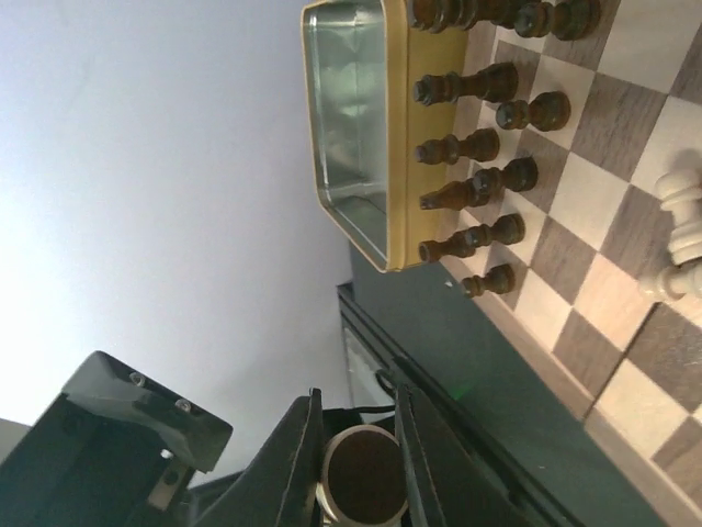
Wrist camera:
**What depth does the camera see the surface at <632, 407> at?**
I'd say 17.1 centimeters.

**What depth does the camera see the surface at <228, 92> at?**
I'd say 55.0 centimeters.

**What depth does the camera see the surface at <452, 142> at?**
I'd say 20.9 centimeters.

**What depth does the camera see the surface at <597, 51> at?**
I'd say 15.3 centimeters.

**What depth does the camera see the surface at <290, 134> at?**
I'd say 58.7 centimeters.

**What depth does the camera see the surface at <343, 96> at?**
I'd say 41.6 centimeters.

